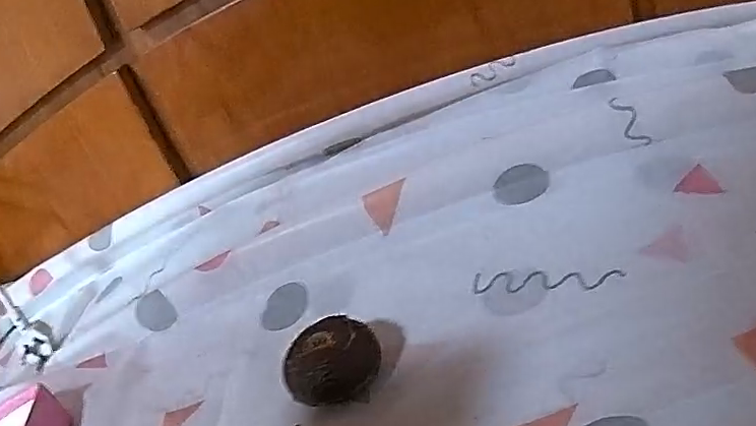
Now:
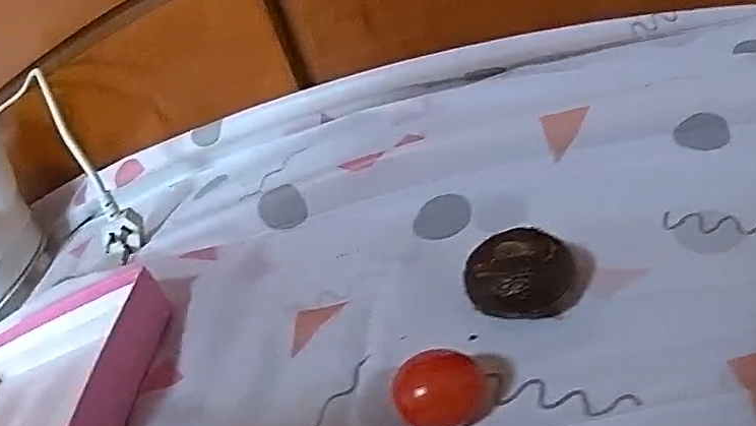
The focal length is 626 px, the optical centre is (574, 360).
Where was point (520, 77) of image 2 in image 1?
[367, 149]
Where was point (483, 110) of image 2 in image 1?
[330, 189]
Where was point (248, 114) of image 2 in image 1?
[137, 214]
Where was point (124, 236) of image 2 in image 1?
[36, 347]
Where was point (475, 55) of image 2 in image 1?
[331, 129]
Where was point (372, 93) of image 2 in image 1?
[243, 179]
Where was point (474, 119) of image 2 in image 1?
[321, 200]
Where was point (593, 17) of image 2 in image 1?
[438, 74]
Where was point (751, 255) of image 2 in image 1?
[551, 311]
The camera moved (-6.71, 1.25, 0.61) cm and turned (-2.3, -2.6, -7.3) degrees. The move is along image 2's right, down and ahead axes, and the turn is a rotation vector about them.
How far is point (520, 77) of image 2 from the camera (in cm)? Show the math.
Same point in image 1: (367, 149)
Lens distortion: too large to triangulate
Depth by eye ≈ 38.5 cm
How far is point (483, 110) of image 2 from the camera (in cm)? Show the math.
Same point in image 1: (330, 189)
Lens distortion: too large to triangulate
Depth by eye ≈ 36.4 cm
